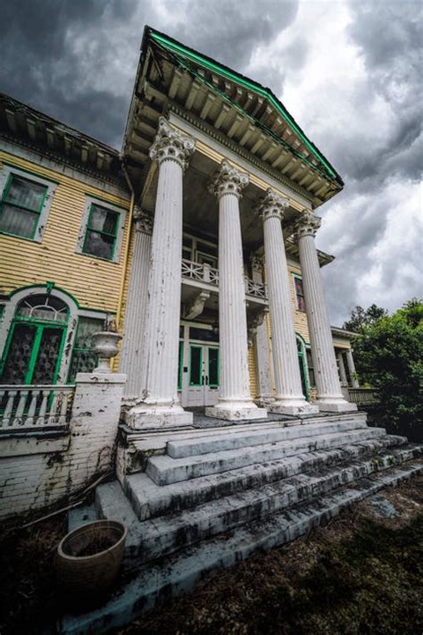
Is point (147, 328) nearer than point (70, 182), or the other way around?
point (147, 328)

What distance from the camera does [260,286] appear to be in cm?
1023

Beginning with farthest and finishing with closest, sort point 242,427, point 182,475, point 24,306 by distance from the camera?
point 24,306
point 242,427
point 182,475

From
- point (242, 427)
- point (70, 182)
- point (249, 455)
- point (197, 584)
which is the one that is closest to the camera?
point (197, 584)

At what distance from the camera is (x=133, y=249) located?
26.6ft

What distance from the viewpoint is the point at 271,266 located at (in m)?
7.68

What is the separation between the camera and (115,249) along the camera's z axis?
26.0 ft

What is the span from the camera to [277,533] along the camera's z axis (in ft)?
8.63

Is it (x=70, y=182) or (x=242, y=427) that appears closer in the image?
(x=242, y=427)

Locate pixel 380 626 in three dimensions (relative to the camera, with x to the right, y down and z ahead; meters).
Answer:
(1.30, 2.37, 1.76)

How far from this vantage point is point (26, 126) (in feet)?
22.6

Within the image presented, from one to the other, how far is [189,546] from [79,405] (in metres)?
2.63

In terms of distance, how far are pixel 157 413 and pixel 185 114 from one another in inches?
321

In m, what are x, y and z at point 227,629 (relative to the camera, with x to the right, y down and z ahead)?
(0.12, 2.36, 1.74)

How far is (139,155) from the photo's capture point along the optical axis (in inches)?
300

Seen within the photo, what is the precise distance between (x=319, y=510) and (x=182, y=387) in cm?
599

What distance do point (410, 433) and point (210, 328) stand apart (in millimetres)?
7778

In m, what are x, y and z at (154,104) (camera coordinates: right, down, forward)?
(-1.62, -6.07, 6.57)

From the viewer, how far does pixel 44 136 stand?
23.7ft

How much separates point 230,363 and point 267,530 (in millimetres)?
3338

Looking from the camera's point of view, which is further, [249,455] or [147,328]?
[147,328]

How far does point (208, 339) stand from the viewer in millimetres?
9703

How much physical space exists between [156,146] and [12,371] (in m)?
7.10
